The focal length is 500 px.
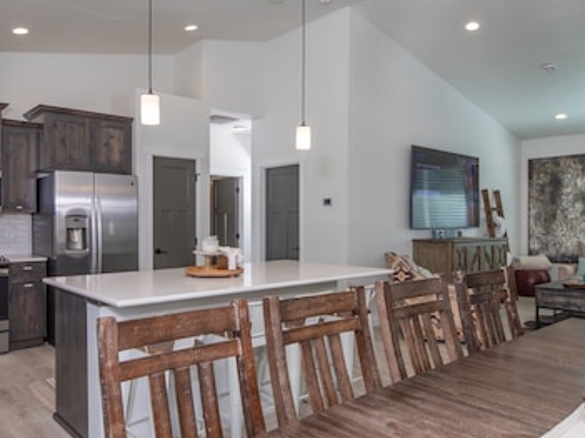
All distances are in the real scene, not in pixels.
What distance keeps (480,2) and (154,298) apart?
16.2ft

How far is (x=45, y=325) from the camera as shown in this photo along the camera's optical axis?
467 centimetres

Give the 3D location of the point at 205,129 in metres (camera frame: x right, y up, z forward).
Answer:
(-1.02, 1.03, 5.76)

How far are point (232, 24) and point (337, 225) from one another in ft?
8.16

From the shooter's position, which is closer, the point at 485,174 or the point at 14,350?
the point at 14,350

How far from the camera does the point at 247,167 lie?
8617mm

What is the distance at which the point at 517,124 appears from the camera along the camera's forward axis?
29.2 feet

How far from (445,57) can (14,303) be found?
19.3ft

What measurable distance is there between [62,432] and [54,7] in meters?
3.49

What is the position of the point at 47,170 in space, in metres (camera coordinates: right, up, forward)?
(-2.41, 0.47, 4.72)

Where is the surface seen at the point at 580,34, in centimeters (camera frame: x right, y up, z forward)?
(308, 199, 592)

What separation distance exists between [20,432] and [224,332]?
2255 millimetres

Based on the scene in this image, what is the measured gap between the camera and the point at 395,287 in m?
1.80

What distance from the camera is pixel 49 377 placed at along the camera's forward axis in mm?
3739

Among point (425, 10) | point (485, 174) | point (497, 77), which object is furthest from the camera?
point (485, 174)

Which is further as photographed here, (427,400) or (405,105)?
(405,105)

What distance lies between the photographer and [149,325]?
3.73ft

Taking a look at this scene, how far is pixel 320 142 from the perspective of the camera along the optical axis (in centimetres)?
596

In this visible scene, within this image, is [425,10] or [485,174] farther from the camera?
[485,174]

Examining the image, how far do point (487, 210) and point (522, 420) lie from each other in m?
7.64

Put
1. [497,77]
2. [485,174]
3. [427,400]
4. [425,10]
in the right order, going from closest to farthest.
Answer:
[427,400], [425,10], [497,77], [485,174]

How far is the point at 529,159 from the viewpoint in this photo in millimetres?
9666

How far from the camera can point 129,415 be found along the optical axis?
2533 millimetres
